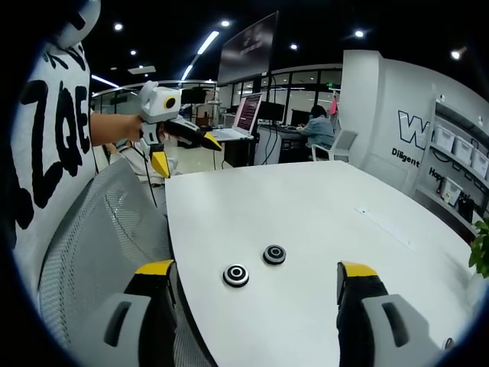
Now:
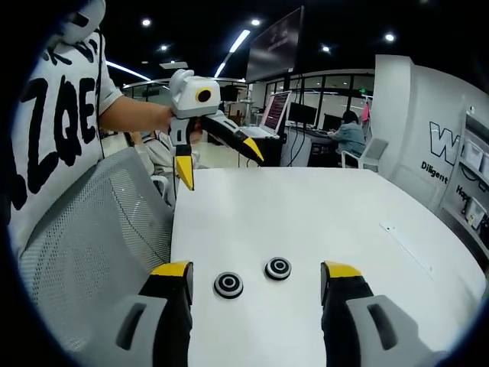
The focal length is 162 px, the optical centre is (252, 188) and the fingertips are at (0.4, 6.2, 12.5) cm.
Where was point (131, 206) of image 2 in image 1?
[129, 218]
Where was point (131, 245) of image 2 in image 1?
[129, 256]
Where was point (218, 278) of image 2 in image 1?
[226, 270]
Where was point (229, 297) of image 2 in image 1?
[238, 286]
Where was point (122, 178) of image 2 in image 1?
[119, 191]
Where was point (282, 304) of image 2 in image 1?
[284, 285]
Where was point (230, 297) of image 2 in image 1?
[238, 285]
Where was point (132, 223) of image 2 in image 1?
[130, 236]
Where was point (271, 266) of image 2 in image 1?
[268, 253]
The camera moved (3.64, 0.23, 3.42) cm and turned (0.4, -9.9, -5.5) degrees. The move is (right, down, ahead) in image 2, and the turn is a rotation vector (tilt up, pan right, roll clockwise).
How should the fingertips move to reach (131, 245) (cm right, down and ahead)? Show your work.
Same point in image 1: (129, 256)
Lens distortion: too large to triangulate
Depth by eye ≈ 20.8 cm
Right of the camera ≈ -20.8 cm
Down from the camera ≈ 9.9 cm
Offset = (right, down, depth) - fingertips = (-20.8, 9.9, 20.8) - (0.4, 6.2, 12.5) = (-21.2, 3.7, 8.3) cm
Would closing now pinch that exact spot? no
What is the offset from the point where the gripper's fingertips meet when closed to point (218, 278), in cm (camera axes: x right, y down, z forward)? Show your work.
Same point in image 1: (226, 270)
Lens distortion: significant, but it mostly cancels in the depth
With the camera's turn undone = (226, 270) rotated by (-0.4, 9.9, 5.5) degrees = (246, 269)
Parallax in x = 246 - 218 = 28 px
Pixels from centre = 246 - 252 = -6 px
Depth = (focal length * move right - pixels from centre * move ahead) / parallax = (162 * 3.64 - (-6) * 3.42) / 28 = (589.68 - (-20.52)) / 28 = 610.2 / 28 = 21.8 cm
Right of the camera ≈ -5.2 cm
Down from the camera ≈ 13.9 cm
Offset = (right, down, depth) - fingertips = (-5.2, 13.9, 21.8) - (0.4, 6.2, 12.5) = (-5.6, 7.7, 9.3) cm
Would closing now pinch that exact spot? no
